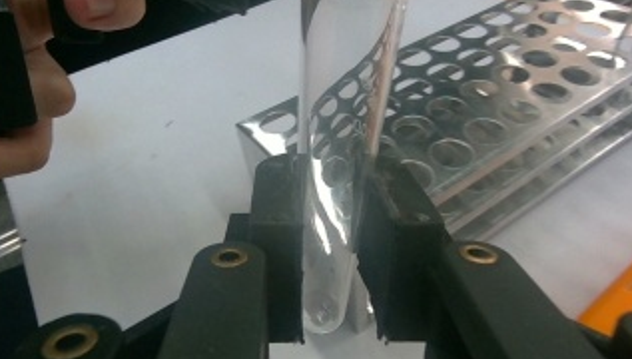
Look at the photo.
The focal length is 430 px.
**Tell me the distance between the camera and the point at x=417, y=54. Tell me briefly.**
10.2 in from the camera.

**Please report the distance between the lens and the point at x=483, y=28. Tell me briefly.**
It's roughly 10.8 in from the lens.

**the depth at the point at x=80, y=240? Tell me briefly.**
Around 10.7 in.

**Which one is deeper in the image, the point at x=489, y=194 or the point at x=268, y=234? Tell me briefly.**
It's the point at x=489, y=194.

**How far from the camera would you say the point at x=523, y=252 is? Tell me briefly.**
9.5 in or so.

